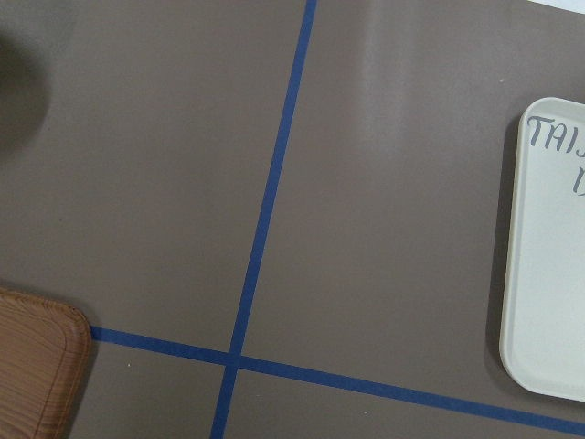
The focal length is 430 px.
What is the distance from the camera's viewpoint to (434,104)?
0.401m

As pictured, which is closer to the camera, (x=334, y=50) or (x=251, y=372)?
(x=251, y=372)

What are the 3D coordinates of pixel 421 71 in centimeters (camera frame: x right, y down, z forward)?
(12.3, -14.4, 40.7)

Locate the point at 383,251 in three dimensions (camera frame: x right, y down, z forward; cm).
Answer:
(7.8, 2.6, 36.8)

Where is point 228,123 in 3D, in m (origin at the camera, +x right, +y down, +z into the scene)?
(-0.057, -0.088, 0.380)

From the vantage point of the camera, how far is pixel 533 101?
0.410 meters

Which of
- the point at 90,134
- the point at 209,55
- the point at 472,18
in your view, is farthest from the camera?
the point at 472,18

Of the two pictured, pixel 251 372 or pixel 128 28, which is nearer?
pixel 251 372

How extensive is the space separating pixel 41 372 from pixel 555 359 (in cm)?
41.0

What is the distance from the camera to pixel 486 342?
0.359 meters

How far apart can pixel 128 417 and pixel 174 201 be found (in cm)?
17.3

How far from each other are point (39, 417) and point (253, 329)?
167mm

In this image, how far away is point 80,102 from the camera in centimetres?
37.3

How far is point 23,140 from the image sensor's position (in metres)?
0.362

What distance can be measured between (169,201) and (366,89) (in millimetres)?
207

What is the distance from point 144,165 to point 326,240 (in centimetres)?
16.9

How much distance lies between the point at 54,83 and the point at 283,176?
21.8 cm

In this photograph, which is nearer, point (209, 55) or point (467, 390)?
point (467, 390)

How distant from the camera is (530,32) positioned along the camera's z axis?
1.400ft

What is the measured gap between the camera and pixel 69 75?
37.7 centimetres

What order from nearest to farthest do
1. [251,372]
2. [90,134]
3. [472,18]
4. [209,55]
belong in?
[251,372], [90,134], [209,55], [472,18]

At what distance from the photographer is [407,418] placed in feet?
1.122

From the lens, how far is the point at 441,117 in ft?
1.308
